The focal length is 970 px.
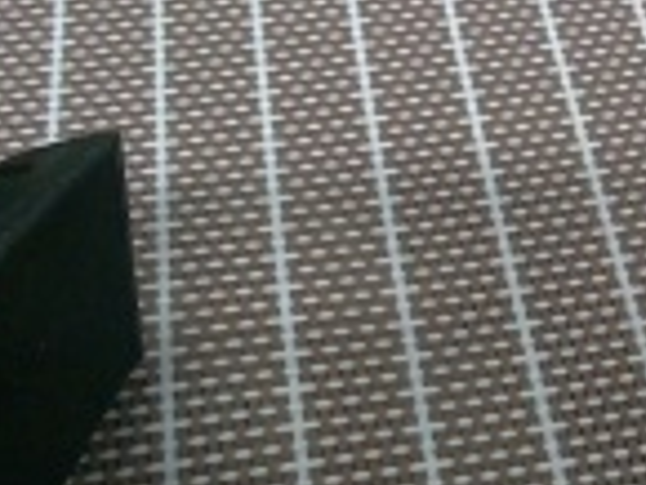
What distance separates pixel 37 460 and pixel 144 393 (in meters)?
0.028

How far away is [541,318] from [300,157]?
0.035m

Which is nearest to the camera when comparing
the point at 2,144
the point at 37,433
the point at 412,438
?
the point at 37,433

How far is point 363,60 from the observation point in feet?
0.410

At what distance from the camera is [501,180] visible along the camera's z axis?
0.116 metres

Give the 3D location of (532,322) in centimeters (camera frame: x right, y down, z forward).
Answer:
(2.4, 0.9, 10.8)

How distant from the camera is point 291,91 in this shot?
0.124 meters

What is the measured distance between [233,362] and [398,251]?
0.073ft

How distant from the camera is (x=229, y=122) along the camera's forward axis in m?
0.123

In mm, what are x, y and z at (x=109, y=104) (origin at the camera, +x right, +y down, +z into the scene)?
(-26, -18, 125)

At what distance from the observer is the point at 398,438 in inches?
4.10

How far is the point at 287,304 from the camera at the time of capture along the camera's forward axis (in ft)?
0.367

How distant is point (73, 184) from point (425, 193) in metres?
0.046

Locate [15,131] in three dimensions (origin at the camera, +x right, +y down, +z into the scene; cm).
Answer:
(-3.7, -1.4, 12.5)

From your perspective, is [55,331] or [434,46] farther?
[434,46]

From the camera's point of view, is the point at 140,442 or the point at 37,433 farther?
the point at 140,442

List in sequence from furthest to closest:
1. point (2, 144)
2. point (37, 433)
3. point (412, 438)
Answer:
point (2, 144) → point (412, 438) → point (37, 433)

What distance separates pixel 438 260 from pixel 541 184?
0.053 feet

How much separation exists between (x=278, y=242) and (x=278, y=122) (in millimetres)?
17

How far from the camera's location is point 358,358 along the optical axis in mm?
108

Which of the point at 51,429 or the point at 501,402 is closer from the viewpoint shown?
the point at 51,429

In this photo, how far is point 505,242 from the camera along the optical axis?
0.112 meters

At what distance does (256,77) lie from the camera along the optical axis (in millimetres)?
125
